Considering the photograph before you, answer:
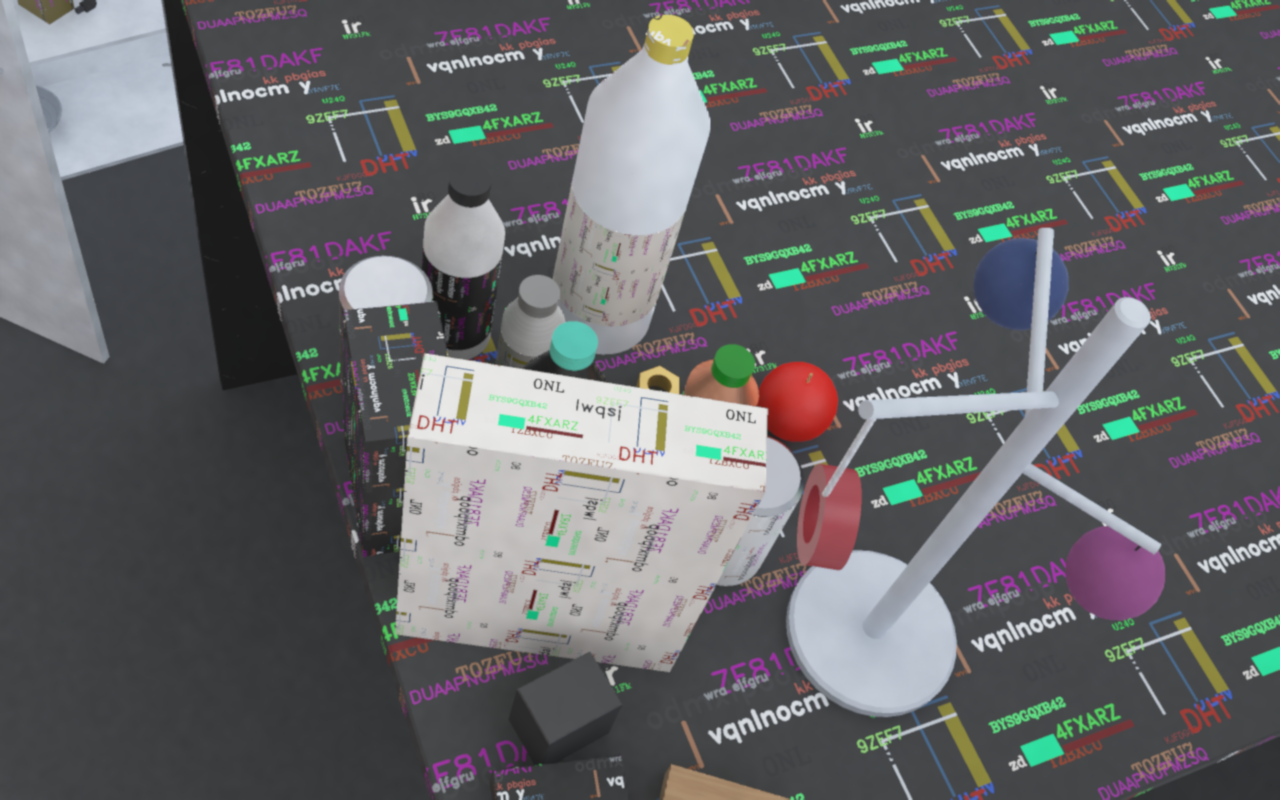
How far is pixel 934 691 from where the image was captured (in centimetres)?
97.4

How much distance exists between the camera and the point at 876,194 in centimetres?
125.8

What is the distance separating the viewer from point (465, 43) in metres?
1.27

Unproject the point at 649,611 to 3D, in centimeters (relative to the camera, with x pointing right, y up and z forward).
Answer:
(0.6, -14.0, 87.5)

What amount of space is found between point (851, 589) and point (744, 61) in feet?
1.91

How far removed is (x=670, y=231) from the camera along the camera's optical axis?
99.0 centimetres

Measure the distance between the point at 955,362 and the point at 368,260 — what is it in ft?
1.71

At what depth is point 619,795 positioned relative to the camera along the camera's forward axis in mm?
877

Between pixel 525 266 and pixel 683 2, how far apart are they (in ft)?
1.29

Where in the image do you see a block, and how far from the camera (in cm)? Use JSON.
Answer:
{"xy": [564, 710], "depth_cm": 86.7}

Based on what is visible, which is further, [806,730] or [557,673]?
[806,730]

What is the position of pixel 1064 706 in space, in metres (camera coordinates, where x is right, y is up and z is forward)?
(0.321, -0.232, 1.001)

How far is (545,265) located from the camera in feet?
3.74

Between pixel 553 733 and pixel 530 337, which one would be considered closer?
pixel 553 733

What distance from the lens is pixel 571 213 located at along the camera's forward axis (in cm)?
99.8

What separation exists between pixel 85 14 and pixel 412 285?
4.249 feet

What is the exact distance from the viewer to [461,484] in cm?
75.2

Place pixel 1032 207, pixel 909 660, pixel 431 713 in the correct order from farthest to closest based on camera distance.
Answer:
1. pixel 1032 207
2. pixel 909 660
3. pixel 431 713
